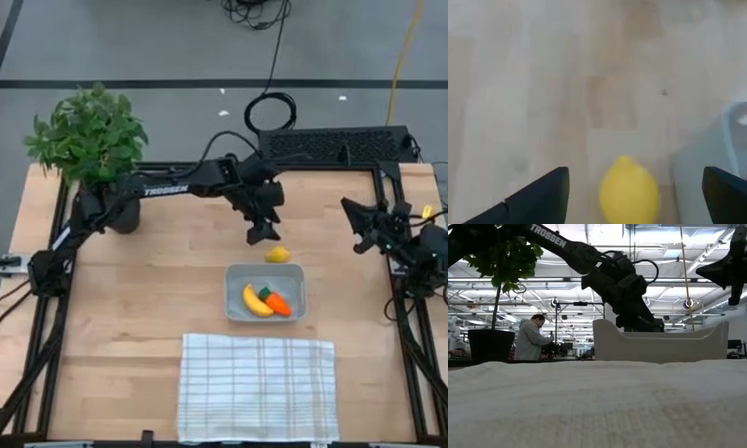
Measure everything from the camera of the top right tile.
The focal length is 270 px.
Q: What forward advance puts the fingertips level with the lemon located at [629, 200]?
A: 5.5 cm or so.
